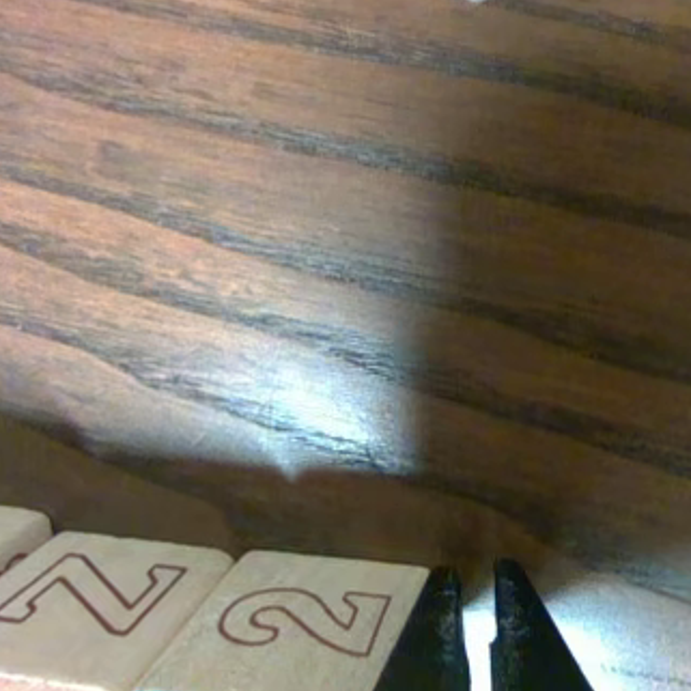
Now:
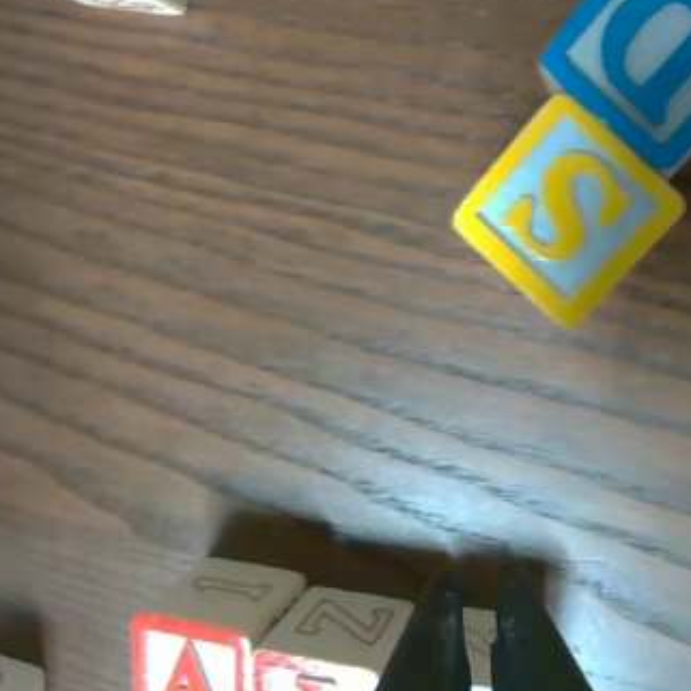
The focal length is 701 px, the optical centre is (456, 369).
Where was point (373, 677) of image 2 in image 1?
out of view
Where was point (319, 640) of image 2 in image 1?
[26, 632]
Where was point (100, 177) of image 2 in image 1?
out of view
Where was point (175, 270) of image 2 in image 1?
out of view
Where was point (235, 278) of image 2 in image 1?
out of view
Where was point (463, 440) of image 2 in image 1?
[291, 266]
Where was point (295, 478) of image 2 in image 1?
[11, 352]
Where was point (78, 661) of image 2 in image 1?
out of view
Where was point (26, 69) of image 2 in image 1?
out of view
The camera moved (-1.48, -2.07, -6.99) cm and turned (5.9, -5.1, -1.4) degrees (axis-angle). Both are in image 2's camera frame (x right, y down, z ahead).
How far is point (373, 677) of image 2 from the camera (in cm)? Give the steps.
Match in image 1: out of view, so can't triangulate
Depth by eye ≈ 14.4 cm
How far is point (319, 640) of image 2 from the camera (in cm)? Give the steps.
Match in image 1: (26, 632)
Lens distortion: small
With the camera's turn undone = (26, 632) rotated by (-5.9, 5.1, 1.4) degrees = (84, 692)
Shift in x = 84 - 319 = -235 px
Pixels from centre = 84 - 456 = -372 px
Depth = (focal length × move right - pixels from centre × move ahead) / shift = (701 × (-1.48) - (-372) × (-6.99)) / (-235) = (-1037.48 - 2600.28) / (-235) = -3637.76 / (-235) = 15.5 cm
